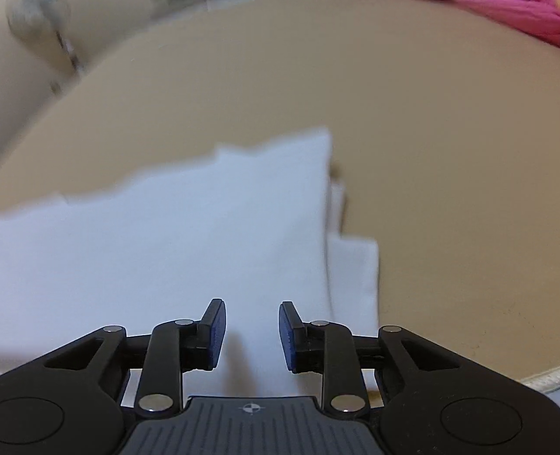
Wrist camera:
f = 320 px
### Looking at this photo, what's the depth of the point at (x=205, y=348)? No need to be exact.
9 cm

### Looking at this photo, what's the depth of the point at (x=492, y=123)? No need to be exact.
31 cm

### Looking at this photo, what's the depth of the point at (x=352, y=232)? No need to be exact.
25 cm

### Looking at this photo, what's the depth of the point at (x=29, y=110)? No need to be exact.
152 cm

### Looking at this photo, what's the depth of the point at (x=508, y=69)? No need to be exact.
40 cm

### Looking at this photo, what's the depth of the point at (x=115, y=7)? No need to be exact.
158 cm

